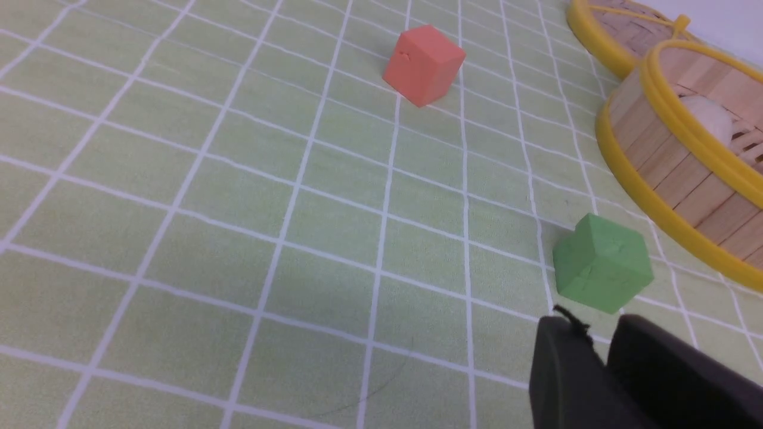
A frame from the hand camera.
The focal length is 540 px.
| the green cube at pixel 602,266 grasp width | 2.1 in |
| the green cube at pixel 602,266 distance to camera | 10.9 in |
